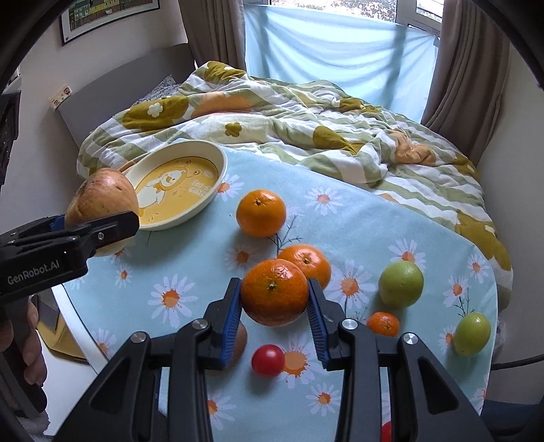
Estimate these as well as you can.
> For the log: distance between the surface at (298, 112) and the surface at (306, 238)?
around 723 millimeters
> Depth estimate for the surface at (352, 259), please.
around 239 millimeters
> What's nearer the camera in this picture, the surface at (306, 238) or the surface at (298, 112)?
the surface at (306, 238)
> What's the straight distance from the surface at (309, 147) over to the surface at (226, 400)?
around 706 millimeters
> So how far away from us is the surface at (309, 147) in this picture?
around 665 millimeters
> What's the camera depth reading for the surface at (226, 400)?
around 153 millimeters
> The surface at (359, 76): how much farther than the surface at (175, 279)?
around 767 millimeters
